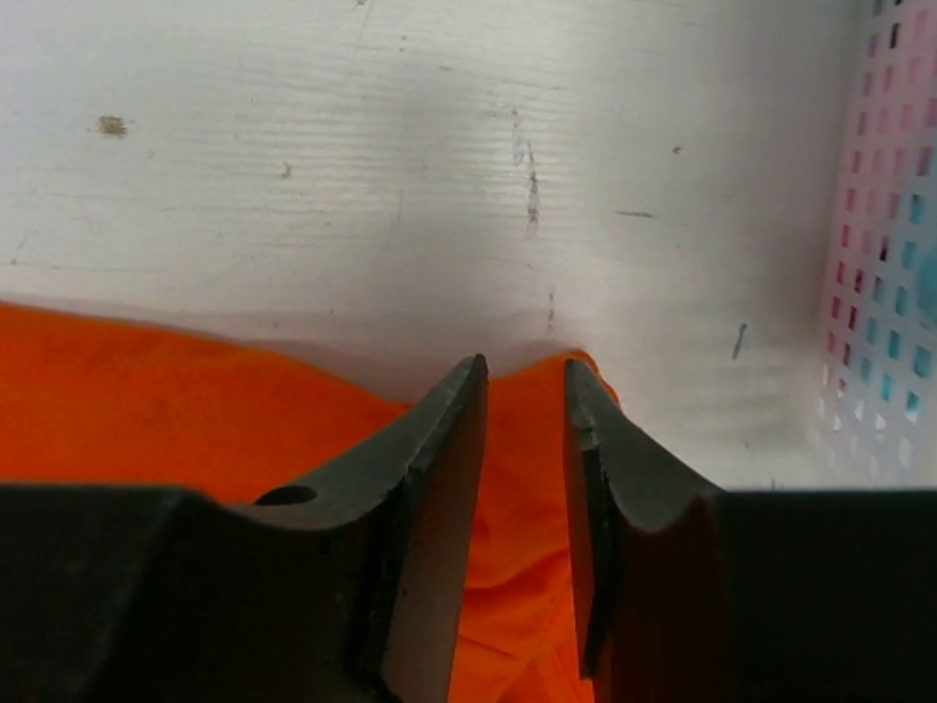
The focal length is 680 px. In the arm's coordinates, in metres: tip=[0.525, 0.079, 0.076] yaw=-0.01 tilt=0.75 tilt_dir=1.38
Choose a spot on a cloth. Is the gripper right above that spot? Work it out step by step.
Cloth: at (105, 400)
Spot straight below the gripper: (500, 326)
Error right in the image ≈ -0.107 m
Error up in the image ≈ -0.017 m
Image right, in the arm's axes = (cos(yaw), sin(yaw)) = (cos(-0.01), sin(-0.01)) = (1.000, -0.010)
Image up, in the arm's axes = (-sin(yaw), cos(yaw)) = (0.010, 1.000)
Move = error right × image right + error up × image up = -0.107 × (1.000, -0.010) + (-0.017) × (0.010, 1.000) = (-0.107, -0.016) m
Target = tip + move = (0.525, 0.079) + (-0.107, -0.016) = (0.418, 0.063) m
Length of the move = √((-0.107)² + (-0.016)²) = 0.108 m
Lined up (within 0.02 m)? 0.108 ≥ 0.02, so no
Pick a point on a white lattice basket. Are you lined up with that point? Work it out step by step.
White lattice basket: at (908, 414)
Spot straight below the gripper: (500, 326)
Error right in the image ≈ 0.083 m
Error up in the image ≈ -0.007 m
Image right, in the arm's axes = (cos(yaw), sin(yaw)) = (cos(-0.01), sin(-0.01)) = (1.000, -0.010)
Image up, in the arm's axes = (-sin(yaw), cos(yaw)) = (0.010, 1.000)
Move = error right × image right + error up × image up = 0.083 × (1.000, -0.010) + (-0.007) × (0.010, 1.000) = (0.083, -0.008) m
Target = tip + move = (0.525, 0.079) + (0.083, -0.008) = (0.608, 0.071) m
Length of the move = √(0.083² + (-0.008)²) = 0.083 m
Lined up (within 0.02 m)? 0.083 ≥ 0.02, so no
